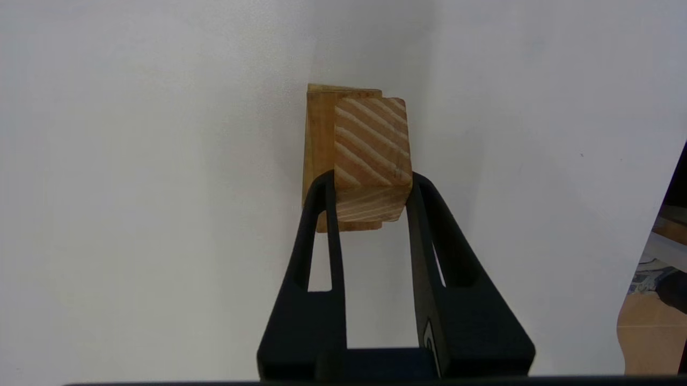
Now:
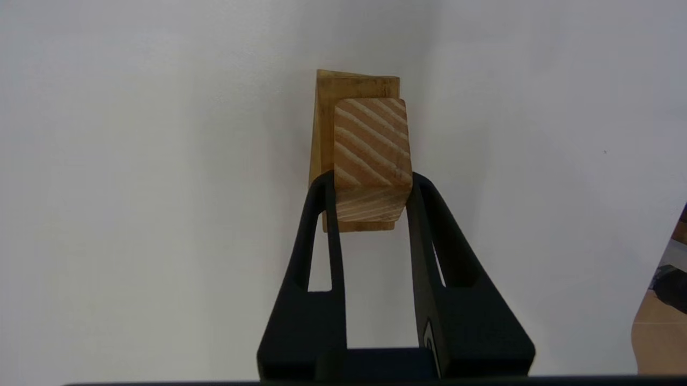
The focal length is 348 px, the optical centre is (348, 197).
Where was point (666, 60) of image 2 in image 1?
[640, 67]
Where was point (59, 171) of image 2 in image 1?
[74, 180]
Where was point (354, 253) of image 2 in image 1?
[353, 253]
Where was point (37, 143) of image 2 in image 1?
[55, 155]
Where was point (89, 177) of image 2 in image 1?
[102, 185]
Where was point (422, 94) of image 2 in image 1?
[410, 102]
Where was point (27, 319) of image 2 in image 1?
[44, 319]
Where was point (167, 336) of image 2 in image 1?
[174, 335]
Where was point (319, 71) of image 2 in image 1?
[309, 85]
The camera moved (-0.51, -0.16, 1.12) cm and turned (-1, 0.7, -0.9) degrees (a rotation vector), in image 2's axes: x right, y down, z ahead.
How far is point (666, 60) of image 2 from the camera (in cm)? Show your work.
In image 1: (640, 67)
Lens distortion: small
With the camera's turn undone = (640, 67) rotated by (1, -0.7, 0.9) degrees = (637, 66)
Shift in x = 637 - 666 = -29 px
Pixels from centre = 637 - 348 = 289 px
Depth = (focal length × move right - pixels from centre × move ahead) / shift = (348 × (-0.51) - 289 × 1.12) / (-29) = (-177.48 - 323.68) / (-29) = -501.16 / (-29) = 17.3 cm
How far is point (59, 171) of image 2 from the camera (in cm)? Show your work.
In image 1: (74, 180)
Lens distortion: small
With the camera's turn undone = (74, 180) rotated by (1, -0.7, 0.9) degrees = (67, 169)
Shift in x = 67 - 59 = 8 px, too small to triangulate
Estimated depth ≈ 16.2 cm
